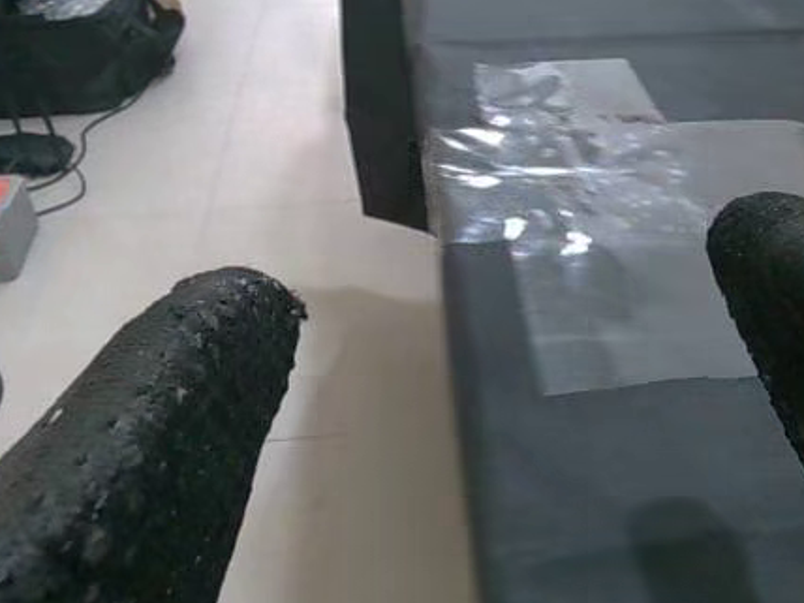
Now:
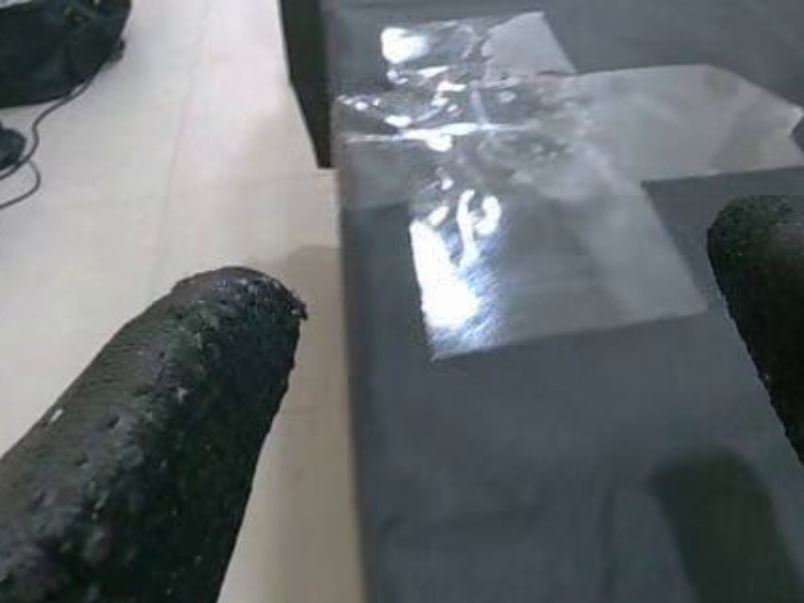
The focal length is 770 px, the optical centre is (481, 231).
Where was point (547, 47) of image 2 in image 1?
[635, 95]
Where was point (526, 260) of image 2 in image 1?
[622, 304]
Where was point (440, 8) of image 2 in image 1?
[526, 49]
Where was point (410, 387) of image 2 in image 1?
[516, 425]
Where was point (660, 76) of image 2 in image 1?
[747, 129]
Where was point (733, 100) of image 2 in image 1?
out of view
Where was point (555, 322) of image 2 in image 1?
[657, 369]
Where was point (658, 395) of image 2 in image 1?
[766, 451]
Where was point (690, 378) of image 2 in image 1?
hidden
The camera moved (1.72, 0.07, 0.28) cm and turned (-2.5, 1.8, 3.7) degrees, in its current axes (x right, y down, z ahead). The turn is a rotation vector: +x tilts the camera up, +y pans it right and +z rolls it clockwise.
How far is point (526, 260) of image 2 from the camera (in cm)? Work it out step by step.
In image 1: (622, 304)
Lens distortion: small
Corrected for the turn = (622, 304) rotated by (2.5, -1.8, -3.7) degrees = (600, 262)
Parallax in x = 600 − 526 = 74 px
Pixels from centre = 600 − 481 = 119 px
Depth = (focal length × move right − pixels from centre × move ahead) ÷ parallax = (770 × 1.72 − 119 × 0.28) ÷ 74 = (1324.4 − 33.32) ÷ 74 = 1291.08 ÷ 74 = 17.4 cm
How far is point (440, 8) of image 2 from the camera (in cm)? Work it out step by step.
In image 1: (526, 49)
Lens distortion: small
Corrected for the turn = (526, 49) rotated by (2.5, -1.8, -3.7) degrees = (489, 12)
Parallax in x = 489 − 440 = 49 px
Pixels from centre = 489 − 481 = 8 px
Depth = (focal length × move right − pixels from centre × move ahead) ÷ parallax = (770 × 1.72 − 8 × 0.28) ÷ 49 = (1324.4 − 2.24) ÷ 49 = 1322.16 ÷ 49 = 27.0 cm
